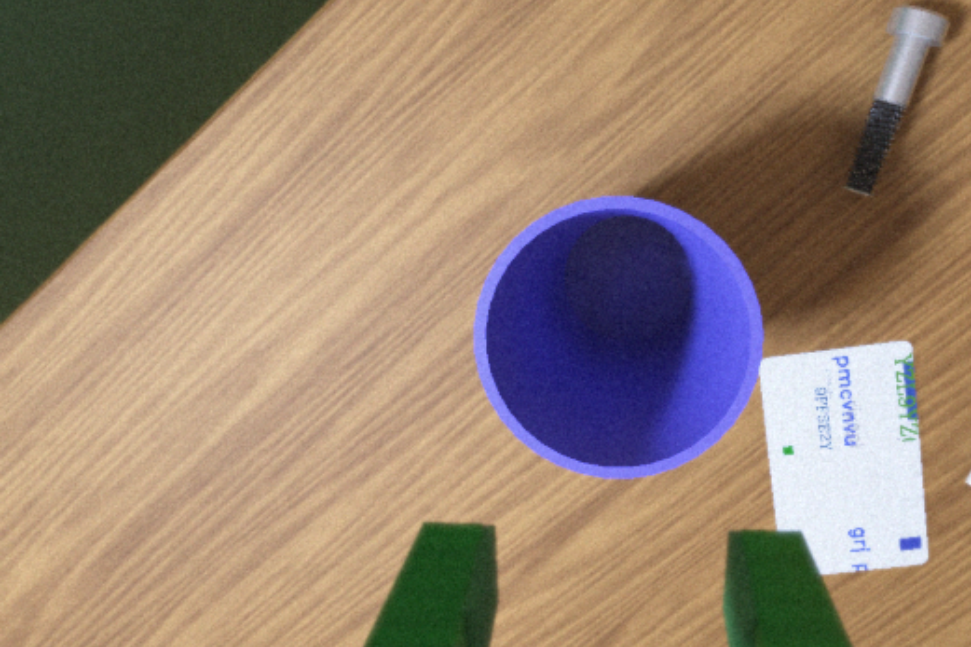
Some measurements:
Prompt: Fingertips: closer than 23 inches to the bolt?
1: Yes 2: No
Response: 1

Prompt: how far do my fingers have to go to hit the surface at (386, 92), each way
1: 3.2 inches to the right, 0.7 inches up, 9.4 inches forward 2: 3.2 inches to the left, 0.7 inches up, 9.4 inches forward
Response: 2

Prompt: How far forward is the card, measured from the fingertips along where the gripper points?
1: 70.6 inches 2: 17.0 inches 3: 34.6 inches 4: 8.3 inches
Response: 4

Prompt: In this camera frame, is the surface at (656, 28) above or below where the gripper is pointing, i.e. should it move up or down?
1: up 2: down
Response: 1

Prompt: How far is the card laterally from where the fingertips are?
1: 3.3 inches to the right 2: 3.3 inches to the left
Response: 1

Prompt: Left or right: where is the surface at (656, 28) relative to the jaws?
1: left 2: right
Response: 2

